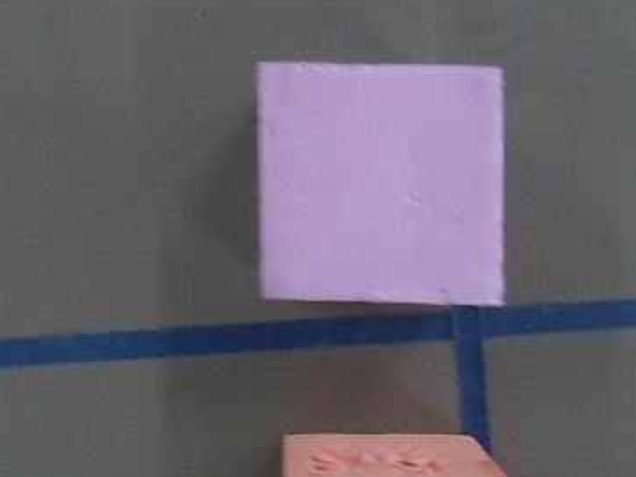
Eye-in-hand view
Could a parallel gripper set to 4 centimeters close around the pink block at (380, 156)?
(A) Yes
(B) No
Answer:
B
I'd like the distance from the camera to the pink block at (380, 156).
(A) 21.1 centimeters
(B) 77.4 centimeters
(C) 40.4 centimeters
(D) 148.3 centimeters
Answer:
A
